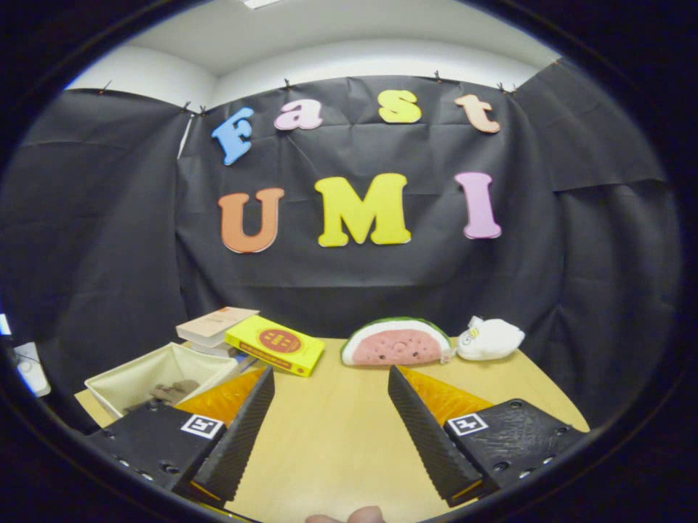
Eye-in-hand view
Operator: Compute the depth of the spot at pixel (177, 168) in camera coordinates. [cm] Number only.
Robot: 93
Operator: Compute the depth of the spot at pixel (211, 415) in camera coordinates. [cm] Number only.
Robot: 7
Operator: Compute the depth of the spot at pixel (438, 404) in camera coordinates. [cm] Number only.
Robot: 9
Operator: Compute the depth of the spot at pixel (248, 257) in camera coordinates. [cm] Number only.
Robot: 97
